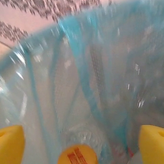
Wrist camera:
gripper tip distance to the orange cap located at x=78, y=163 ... 0.054 metres
